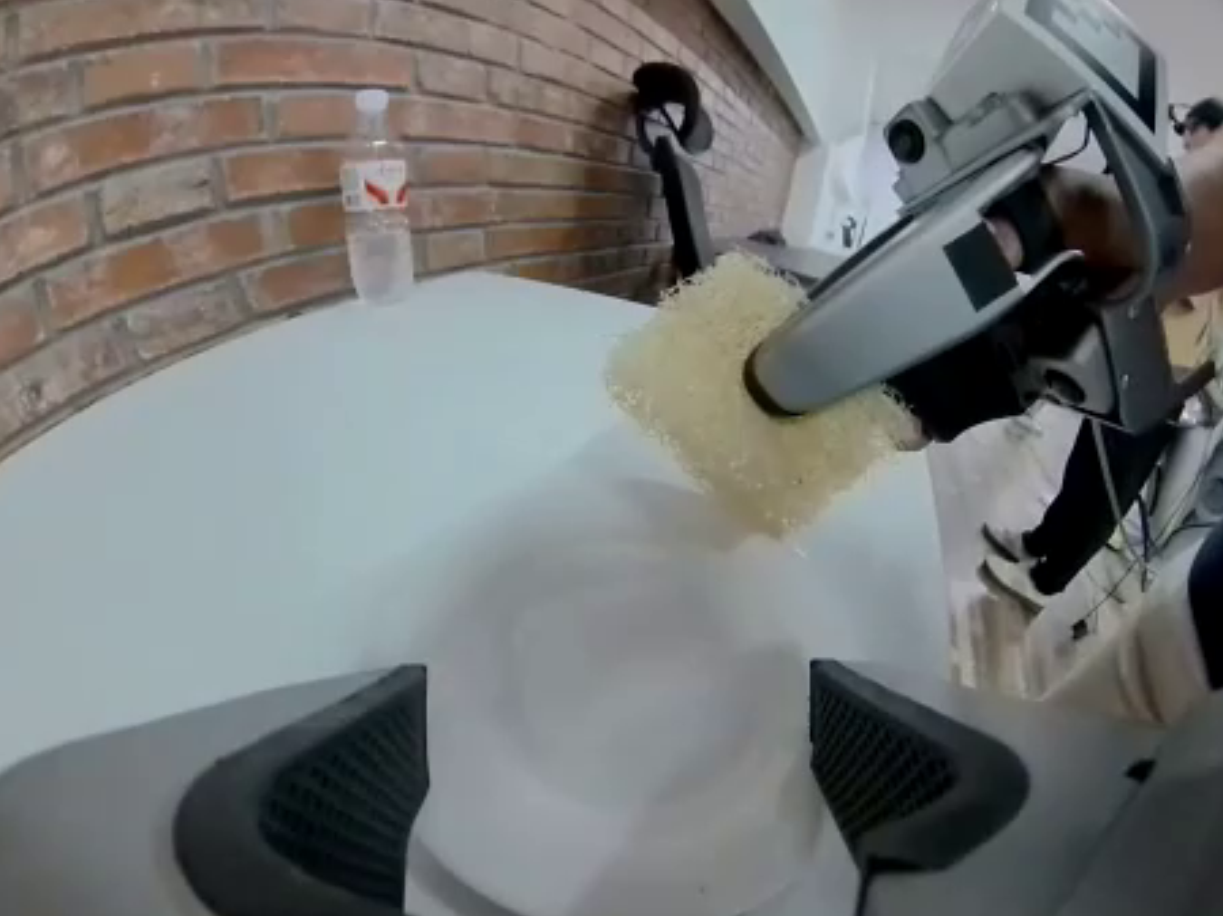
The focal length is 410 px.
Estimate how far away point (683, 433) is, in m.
0.113
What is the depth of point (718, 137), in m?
1.109
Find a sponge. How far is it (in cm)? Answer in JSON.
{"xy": [672, 373], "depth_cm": 11.2}
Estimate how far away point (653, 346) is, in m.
0.112
